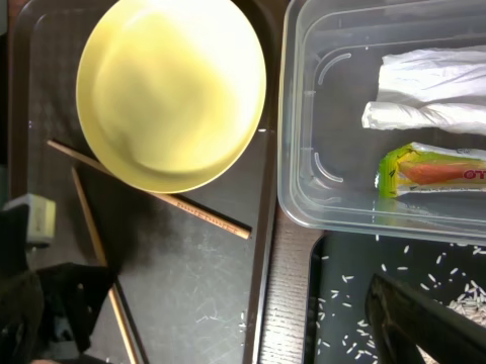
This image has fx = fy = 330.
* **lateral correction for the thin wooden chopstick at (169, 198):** left
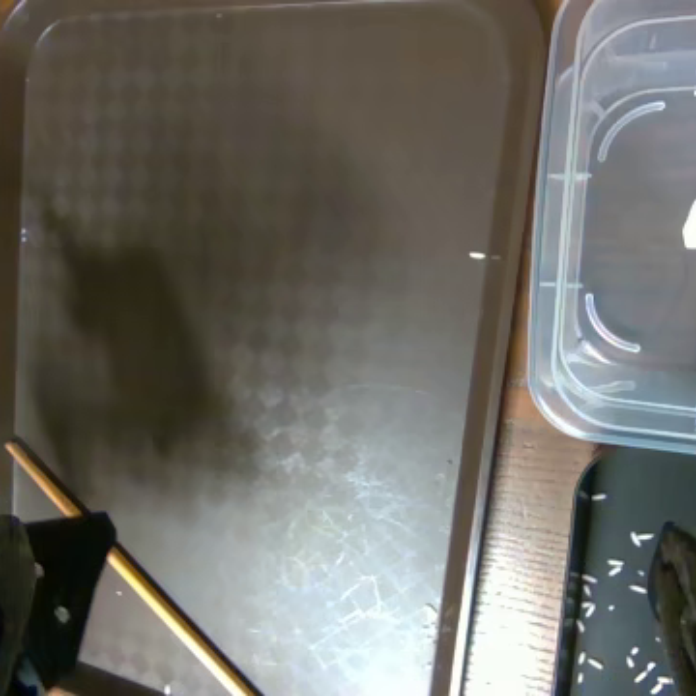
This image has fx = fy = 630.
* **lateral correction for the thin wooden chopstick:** left
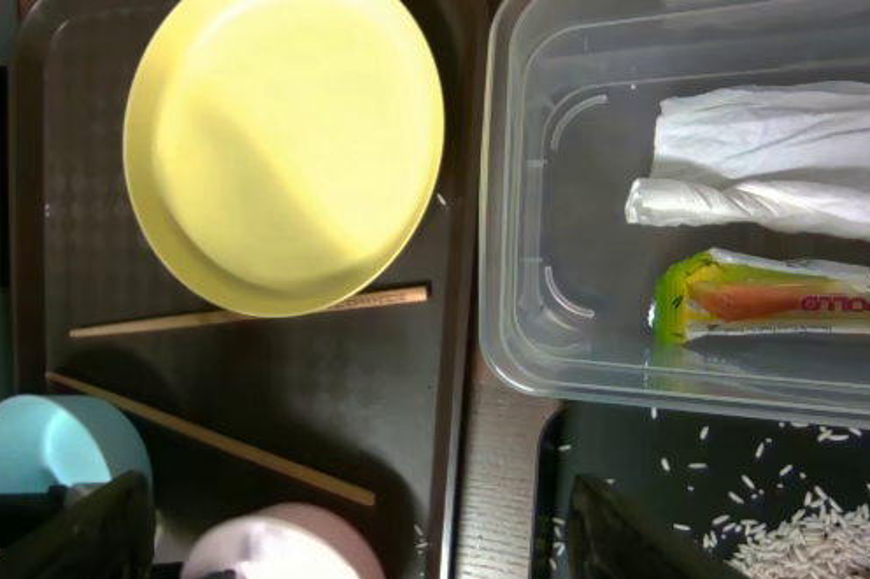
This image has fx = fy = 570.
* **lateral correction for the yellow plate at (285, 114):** left
